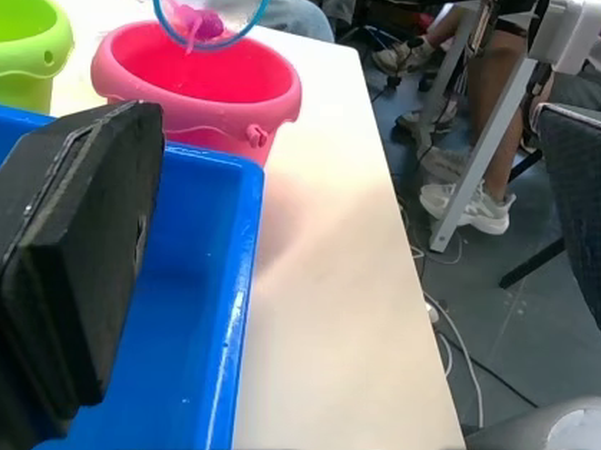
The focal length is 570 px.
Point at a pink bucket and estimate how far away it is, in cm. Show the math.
Position in the image: (235, 108)
Opposite edges: (95, 57), (297, 113)
Apparent span = √((297 - 95)² + (113 - 57)²) = 210 px
Actual span ≈ 10.5 cm
Distance from the camera = focal length · actual span / apparent span = 570 · 10.5 / 210 = 28.5 cm
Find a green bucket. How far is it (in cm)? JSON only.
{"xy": [15, 56], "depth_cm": 26.2}
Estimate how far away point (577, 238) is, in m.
0.09
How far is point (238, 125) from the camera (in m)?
0.27
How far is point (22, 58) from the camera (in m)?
0.27
